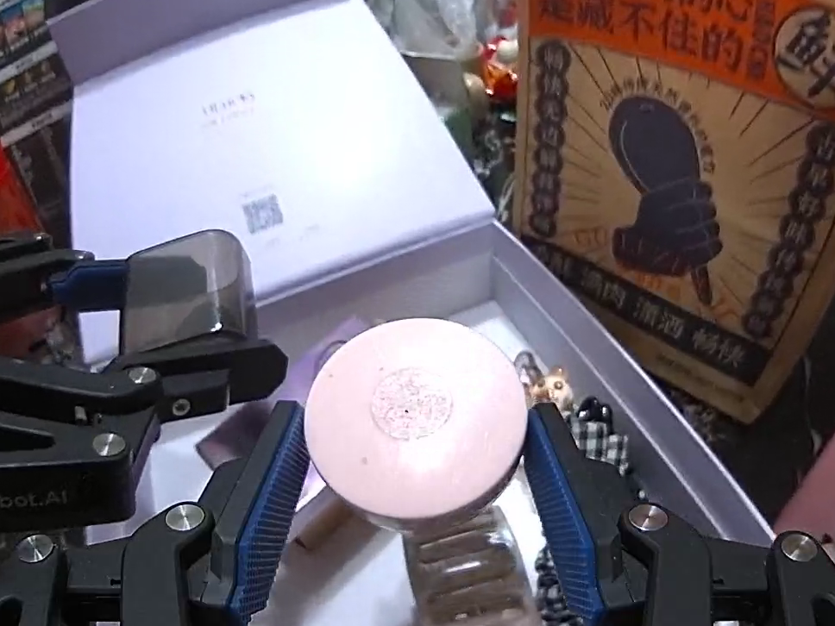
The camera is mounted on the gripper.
**Width of the round pink compact please. (in centimetres)**
4.9

**Find the distance between the round pink compact and the camera. (in centimetres)**
11.2

